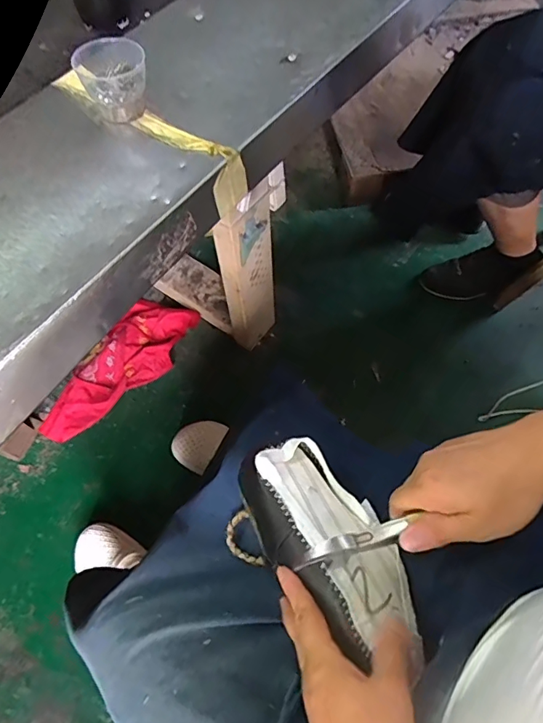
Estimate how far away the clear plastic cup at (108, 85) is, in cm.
44.6
